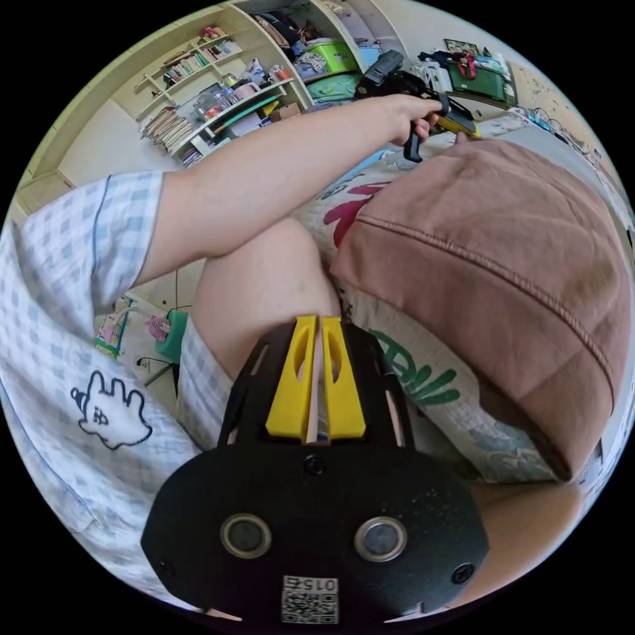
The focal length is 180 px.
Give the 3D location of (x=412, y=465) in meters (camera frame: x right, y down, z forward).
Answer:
(0.028, 0.043, 0.041)

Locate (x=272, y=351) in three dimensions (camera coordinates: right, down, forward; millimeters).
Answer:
(-23, 15, 92)

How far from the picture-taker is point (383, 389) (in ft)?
0.239

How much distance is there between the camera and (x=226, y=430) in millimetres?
58

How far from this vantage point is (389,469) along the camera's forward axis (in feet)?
0.136

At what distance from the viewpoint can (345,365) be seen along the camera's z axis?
0.083 meters

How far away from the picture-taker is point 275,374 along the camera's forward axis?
8.0cm

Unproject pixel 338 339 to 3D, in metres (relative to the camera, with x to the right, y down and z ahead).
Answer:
(0.011, 0.009, 0.099)

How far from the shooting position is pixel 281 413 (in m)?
0.065

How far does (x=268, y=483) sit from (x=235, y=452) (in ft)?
0.048

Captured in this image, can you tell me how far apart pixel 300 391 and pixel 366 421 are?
29 millimetres

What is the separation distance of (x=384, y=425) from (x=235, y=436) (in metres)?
0.055

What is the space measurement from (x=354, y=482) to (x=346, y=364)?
0.169 ft

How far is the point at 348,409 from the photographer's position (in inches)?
2.58

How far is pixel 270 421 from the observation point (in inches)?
2.43

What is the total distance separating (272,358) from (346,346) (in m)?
0.038

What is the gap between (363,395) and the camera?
0.231ft
